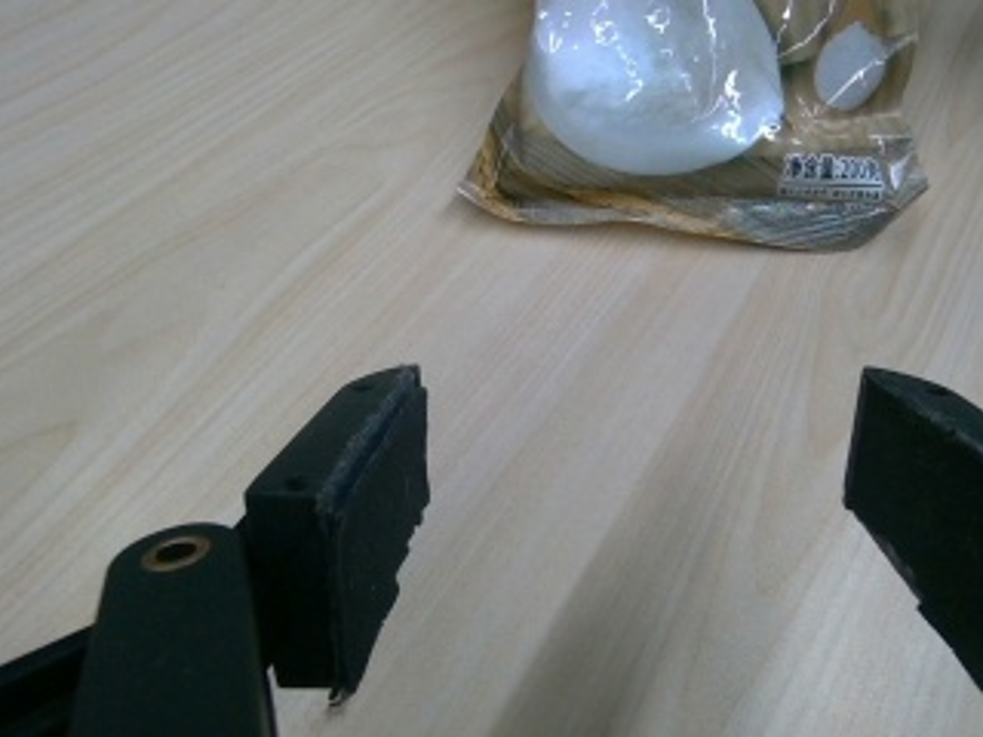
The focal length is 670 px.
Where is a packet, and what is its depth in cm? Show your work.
Location: (821, 176)
Endpoints: (489, 124), (904, 124)
Apparent span = 904 - 489 = 415 px
Real span ≈ 13.2 cm
Distance from the camera = focal length · real span / apparent span = 670 · 13.2 / 415 = 21.3 cm
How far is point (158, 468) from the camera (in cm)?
16.5
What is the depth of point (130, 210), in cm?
21.1
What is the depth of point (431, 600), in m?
0.15
